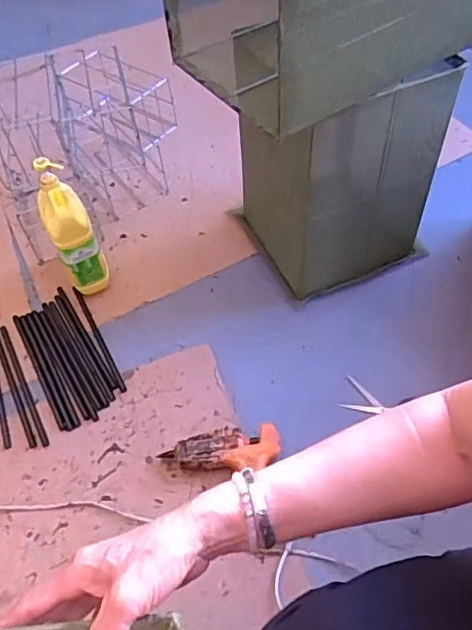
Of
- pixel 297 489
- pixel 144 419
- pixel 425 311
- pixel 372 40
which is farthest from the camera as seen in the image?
pixel 425 311

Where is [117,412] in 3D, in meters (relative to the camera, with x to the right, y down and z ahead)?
(-0.195, 0.157, 0.920)

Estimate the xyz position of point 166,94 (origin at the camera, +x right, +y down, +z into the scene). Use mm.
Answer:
(-169, -539, 1274)

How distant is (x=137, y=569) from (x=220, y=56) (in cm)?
70.6

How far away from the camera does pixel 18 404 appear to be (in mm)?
941

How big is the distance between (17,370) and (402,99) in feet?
2.574

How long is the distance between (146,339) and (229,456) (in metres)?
0.277

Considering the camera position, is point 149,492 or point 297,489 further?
point 149,492

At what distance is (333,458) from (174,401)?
538mm

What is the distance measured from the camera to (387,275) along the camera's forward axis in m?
1.043

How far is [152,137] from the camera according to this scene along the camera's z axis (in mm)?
1335

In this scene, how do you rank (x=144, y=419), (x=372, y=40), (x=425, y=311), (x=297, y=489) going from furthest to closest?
(x=425, y=311)
(x=144, y=419)
(x=372, y=40)
(x=297, y=489)

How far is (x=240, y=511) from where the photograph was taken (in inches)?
15.80

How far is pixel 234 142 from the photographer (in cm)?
131.9

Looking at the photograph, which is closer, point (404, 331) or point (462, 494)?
point (462, 494)

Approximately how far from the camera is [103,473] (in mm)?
864

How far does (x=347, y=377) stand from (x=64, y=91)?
92.1cm

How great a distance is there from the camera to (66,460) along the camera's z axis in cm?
88.2

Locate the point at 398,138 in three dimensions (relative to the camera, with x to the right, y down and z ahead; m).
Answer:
(0.274, -0.298, 0.872)

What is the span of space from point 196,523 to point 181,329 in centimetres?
62.3

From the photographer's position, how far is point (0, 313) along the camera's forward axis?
41.12 inches

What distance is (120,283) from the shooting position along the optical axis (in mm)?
1098
